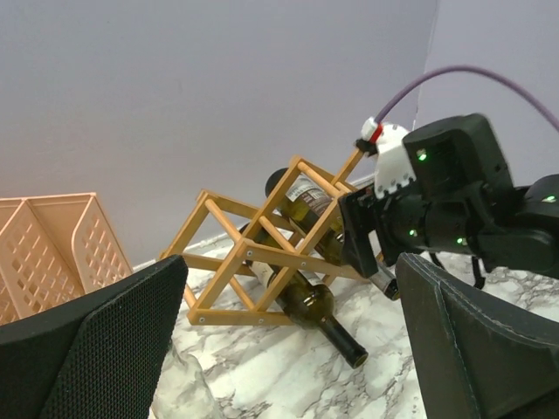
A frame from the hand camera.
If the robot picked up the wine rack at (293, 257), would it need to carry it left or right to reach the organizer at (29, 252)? left
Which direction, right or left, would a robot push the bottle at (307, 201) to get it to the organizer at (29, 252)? left
